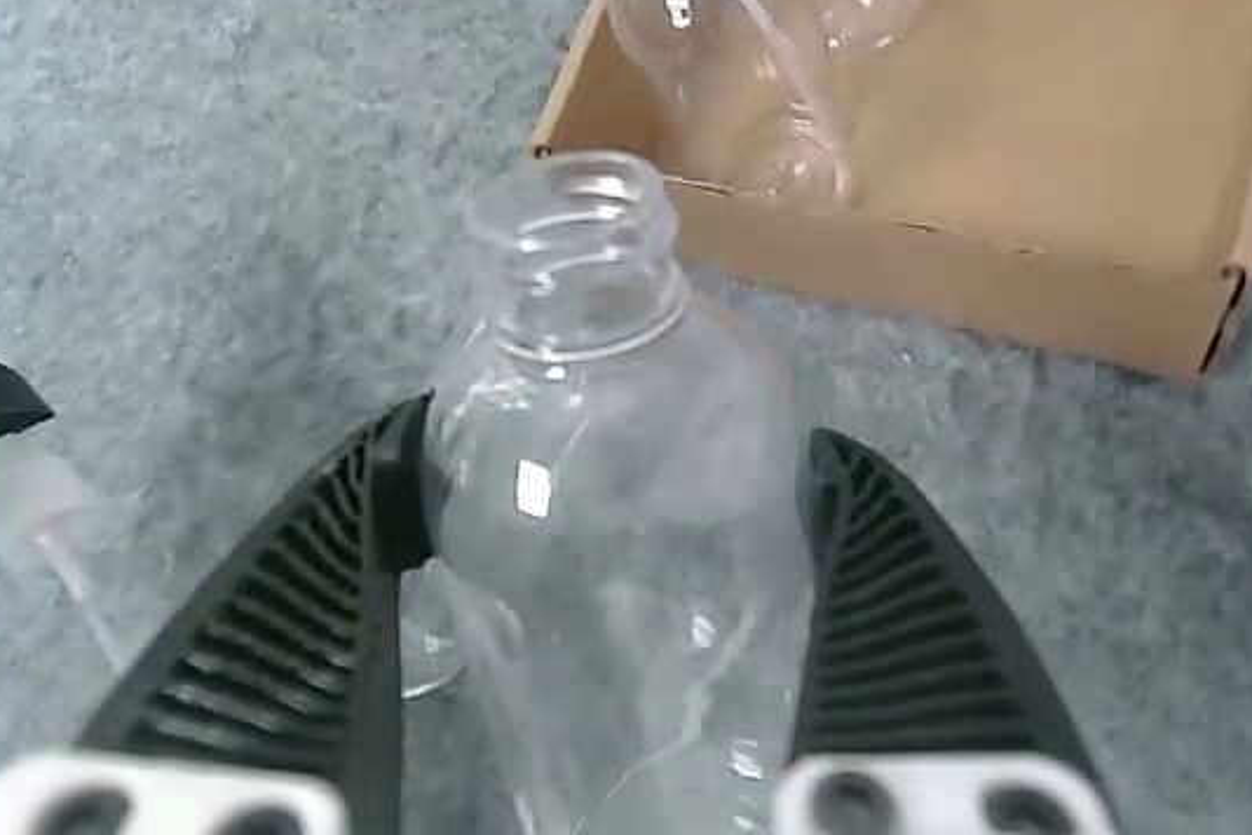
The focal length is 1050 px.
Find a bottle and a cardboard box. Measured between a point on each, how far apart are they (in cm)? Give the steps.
Bottle: pixel (615, 442), depth ≈ 11.9 cm
Cardboard box: pixel (1072, 132), depth ≈ 27.0 cm
Offset across the image ≈ 12.7 cm
Depth offset = 27.0 − 11.9 = 15.1 cm
Straight-line distance = √(offset across the image² + depth offset²) = √(12.7² + 15.1²) = 19.7 cm
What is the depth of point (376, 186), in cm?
33.6
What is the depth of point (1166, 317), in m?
0.207
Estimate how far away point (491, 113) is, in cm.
33.5
